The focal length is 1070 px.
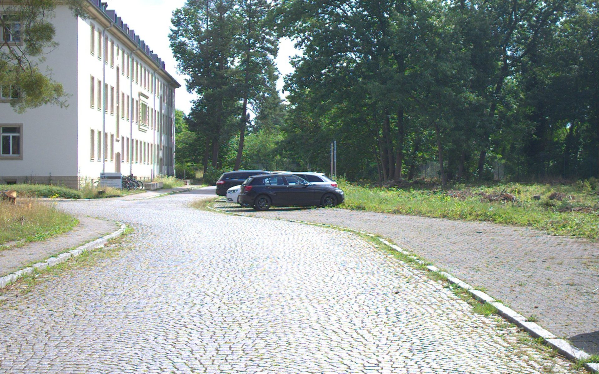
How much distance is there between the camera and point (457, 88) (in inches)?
3027

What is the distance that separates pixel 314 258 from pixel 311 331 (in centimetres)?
859

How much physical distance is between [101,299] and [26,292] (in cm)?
166

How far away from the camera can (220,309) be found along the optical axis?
1182 centimetres

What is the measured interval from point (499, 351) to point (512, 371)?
94cm

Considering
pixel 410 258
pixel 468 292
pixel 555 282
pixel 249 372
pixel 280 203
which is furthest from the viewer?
pixel 280 203

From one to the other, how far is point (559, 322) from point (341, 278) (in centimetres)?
480

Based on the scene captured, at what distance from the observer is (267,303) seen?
40.7 feet

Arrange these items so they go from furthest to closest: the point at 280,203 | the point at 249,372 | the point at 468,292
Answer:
the point at 280,203 > the point at 468,292 > the point at 249,372

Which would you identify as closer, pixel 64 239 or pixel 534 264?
pixel 534 264

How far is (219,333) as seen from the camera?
10155 mm

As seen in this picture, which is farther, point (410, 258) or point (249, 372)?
point (410, 258)

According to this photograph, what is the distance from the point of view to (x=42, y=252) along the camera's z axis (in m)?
19.5

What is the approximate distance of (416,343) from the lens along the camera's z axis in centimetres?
990

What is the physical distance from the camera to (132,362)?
8675mm

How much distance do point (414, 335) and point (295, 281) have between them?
483 cm

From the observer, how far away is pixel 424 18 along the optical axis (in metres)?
78.8

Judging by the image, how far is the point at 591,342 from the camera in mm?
10066

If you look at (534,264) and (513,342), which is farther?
(534,264)

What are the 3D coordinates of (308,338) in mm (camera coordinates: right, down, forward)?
(103, 1438, 9995)

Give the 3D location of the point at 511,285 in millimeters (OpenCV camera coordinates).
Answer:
(3013, 1425, 15023)

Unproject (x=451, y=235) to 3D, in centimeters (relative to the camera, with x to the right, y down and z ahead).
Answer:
(384, 129, 2656)

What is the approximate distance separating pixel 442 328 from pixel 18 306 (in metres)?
5.01
